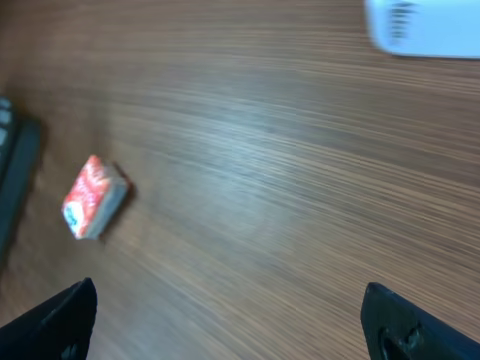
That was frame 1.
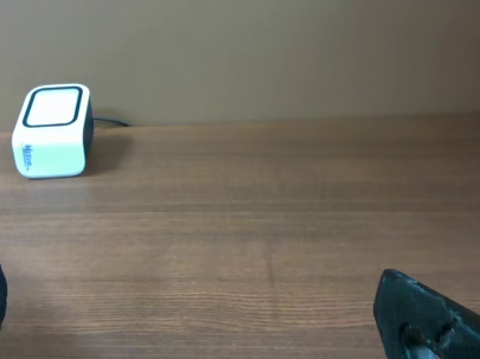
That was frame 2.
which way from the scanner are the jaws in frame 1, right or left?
left
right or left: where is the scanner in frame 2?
left
